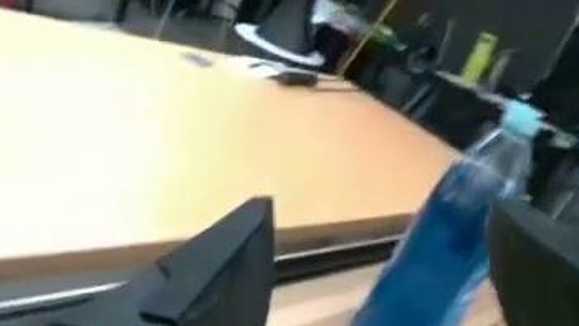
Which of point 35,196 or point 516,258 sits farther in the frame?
point 35,196

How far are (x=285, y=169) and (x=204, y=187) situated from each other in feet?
0.65

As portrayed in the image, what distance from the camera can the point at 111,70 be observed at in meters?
1.03

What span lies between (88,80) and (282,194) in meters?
0.41

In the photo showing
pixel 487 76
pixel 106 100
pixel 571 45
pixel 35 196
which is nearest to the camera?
pixel 35 196

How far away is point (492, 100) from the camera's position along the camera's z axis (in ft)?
8.07

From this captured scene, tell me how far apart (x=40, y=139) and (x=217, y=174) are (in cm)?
23.4

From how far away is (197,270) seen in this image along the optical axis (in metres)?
0.07

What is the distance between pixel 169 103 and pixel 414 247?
0.62 metres

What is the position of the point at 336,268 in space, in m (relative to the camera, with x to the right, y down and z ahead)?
(0.058, 0.128, 0.660)

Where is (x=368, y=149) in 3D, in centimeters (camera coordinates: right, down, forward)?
(17.4, -3.0, 117.1)

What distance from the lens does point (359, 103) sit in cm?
158.1

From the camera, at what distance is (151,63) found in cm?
116.9

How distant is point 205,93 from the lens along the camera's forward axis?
1.11 meters

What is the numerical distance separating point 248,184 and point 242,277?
0.71 meters

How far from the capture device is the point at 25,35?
1.04m

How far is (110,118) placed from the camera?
0.83 meters

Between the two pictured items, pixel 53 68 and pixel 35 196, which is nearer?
pixel 35 196

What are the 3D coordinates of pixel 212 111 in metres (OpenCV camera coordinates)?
(-0.145, -0.099, 1.027)

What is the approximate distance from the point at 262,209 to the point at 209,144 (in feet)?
2.56

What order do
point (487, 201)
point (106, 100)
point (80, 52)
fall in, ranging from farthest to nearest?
point (80, 52)
point (106, 100)
point (487, 201)

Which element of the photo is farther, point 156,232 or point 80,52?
point 80,52

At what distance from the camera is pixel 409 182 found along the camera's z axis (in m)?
1.07
